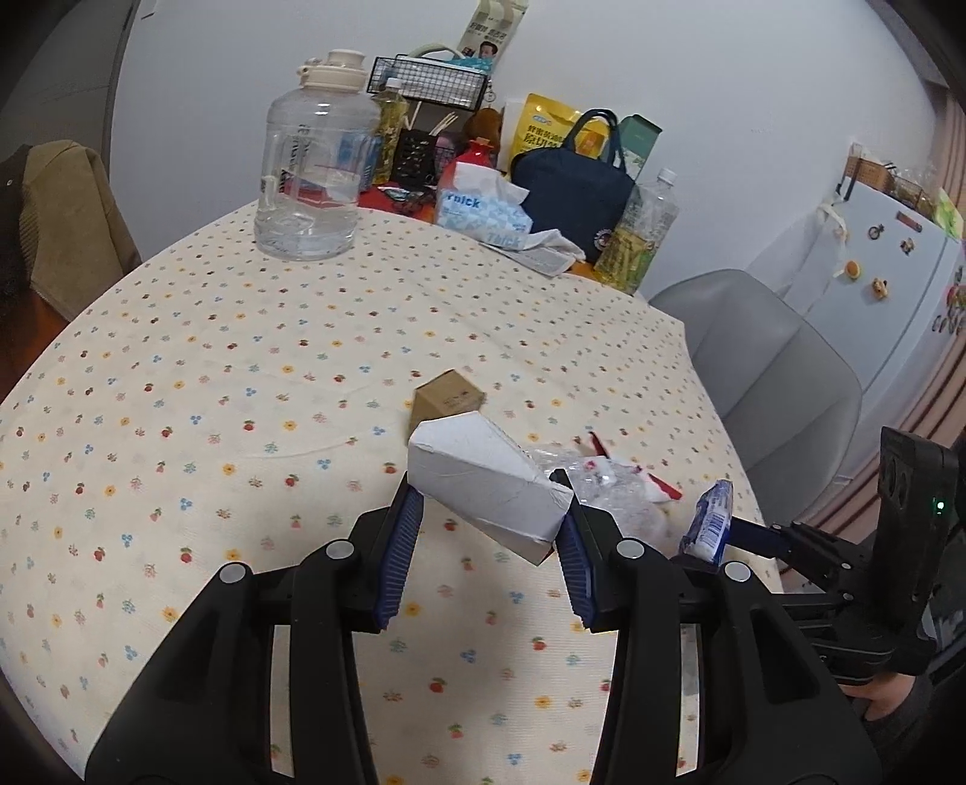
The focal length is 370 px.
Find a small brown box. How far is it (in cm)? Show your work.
Location: (447, 401)
Edge pixels: (410, 409), (476, 385)
Apparent size = √((476 − 410)² + (409 − 385)²) = 70 px
True size ≈ 3.8 cm
Depth = focal length × true size / apparent size = 370 × 3.8 / 70 = 20.1 cm
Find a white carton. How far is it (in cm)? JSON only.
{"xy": [489, 483], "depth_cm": 10.8}
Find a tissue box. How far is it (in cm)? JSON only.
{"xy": [483, 211], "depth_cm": 49.6}
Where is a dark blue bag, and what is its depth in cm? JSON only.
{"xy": [574, 187], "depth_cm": 56.2}
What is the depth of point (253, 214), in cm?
39.0
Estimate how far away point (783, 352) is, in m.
0.512
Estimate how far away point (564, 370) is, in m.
0.340
